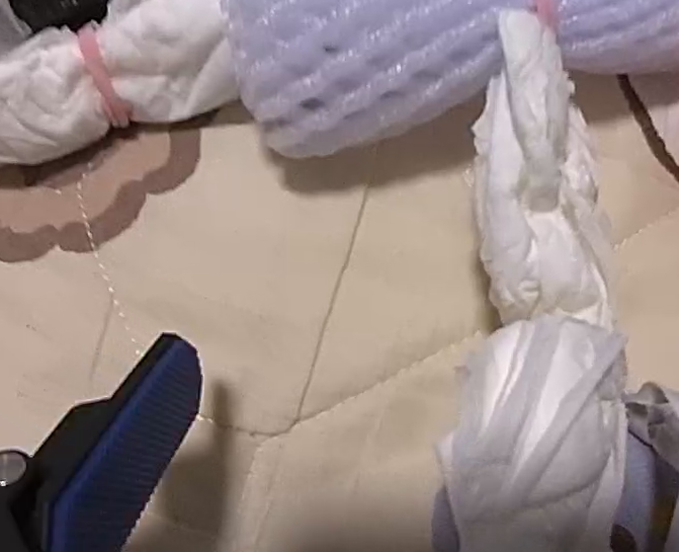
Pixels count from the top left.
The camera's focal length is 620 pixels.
Which has the lower depth value, pixel (393, 551) or pixel (655, 63)? -> I'd say pixel (393, 551).
How much distance separates the camera from pixel (635, 464)? Answer in centimeters. -> It's roughly 13.3 cm from the lens.
Say the depth of pixel (22, 252). Answer in centimeters. -> 15.1 cm from the camera.
